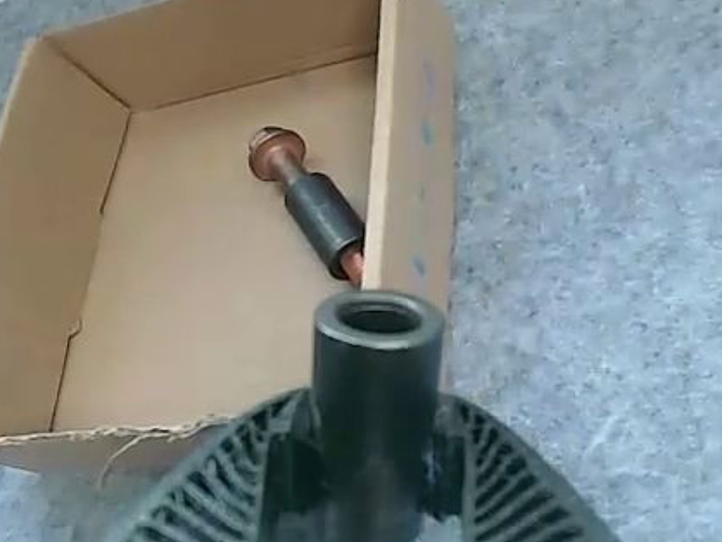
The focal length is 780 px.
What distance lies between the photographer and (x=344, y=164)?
0.273m

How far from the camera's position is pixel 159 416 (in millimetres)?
263

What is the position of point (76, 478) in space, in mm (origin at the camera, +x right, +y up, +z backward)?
(-95, -69, -269)

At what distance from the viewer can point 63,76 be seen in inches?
11.96

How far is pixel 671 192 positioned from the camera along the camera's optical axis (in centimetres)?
21.6

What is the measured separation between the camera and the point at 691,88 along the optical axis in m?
0.227

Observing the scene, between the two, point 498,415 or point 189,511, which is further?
point 498,415

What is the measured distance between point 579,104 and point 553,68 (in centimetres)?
1.8

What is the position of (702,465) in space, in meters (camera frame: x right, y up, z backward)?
(0.083, -0.047, -0.184)

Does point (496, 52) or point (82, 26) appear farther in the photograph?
point (82, 26)

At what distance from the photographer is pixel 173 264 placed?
0.288m

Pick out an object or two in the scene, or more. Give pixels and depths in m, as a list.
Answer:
- cardboard box (411, 111): 0.223 m
- black sleeve (375, 385): 0.107 m

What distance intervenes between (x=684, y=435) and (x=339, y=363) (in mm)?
120

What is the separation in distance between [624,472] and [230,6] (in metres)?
0.198

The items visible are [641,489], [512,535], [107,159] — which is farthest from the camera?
[107,159]

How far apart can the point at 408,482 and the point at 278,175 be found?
6.66 inches

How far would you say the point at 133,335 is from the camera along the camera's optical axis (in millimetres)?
283

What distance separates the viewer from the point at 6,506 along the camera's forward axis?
27.8 cm
